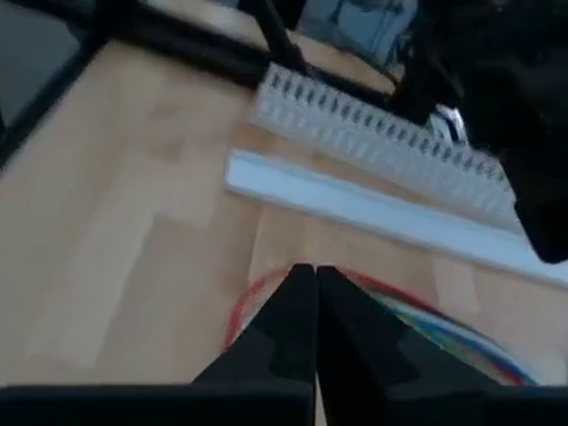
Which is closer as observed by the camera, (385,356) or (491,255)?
(385,356)

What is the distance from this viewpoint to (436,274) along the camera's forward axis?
1.490 ft

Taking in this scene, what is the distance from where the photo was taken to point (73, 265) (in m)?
0.330

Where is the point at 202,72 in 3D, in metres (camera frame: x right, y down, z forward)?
(-0.095, -0.163, 0.548)

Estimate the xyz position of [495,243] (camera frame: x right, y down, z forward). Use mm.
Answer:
(224, 33, 511)

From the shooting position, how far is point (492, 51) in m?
0.214

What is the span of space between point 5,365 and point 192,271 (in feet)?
0.448

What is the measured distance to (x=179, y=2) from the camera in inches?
25.00

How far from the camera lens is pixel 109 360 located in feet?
0.971

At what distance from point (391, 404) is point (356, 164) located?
0.476 metres

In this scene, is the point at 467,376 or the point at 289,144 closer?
the point at 467,376

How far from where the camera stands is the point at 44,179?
371mm

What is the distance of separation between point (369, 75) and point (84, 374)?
1.725ft

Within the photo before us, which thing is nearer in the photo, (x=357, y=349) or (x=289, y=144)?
(x=357, y=349)

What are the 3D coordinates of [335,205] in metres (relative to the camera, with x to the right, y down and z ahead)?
(0.050, -0.007, 0.464)

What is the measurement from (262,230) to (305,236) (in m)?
0.040

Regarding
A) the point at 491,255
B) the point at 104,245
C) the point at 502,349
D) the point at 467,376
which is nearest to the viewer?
the point at 467,376

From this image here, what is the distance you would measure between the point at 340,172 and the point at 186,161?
0.164 meters

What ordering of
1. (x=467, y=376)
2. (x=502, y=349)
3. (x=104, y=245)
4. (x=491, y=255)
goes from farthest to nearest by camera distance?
(x=491, y=255) > (x=502, y=349) > (x=104, y=245) > (x=467, y=376)

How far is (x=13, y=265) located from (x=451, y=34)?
30.2 centimetres

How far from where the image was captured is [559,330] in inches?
18.15

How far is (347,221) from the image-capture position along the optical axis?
0.458m

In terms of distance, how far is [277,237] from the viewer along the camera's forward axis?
41.6 centimetres
